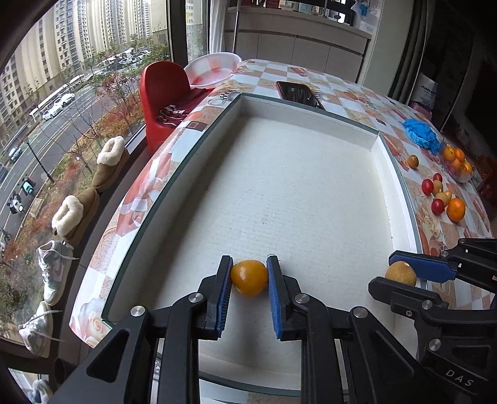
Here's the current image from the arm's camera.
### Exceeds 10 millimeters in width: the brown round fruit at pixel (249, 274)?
Yes.

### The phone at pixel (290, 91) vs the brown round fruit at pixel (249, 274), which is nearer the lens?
brown round fruit

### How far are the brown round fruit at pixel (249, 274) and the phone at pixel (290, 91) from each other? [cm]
35.4

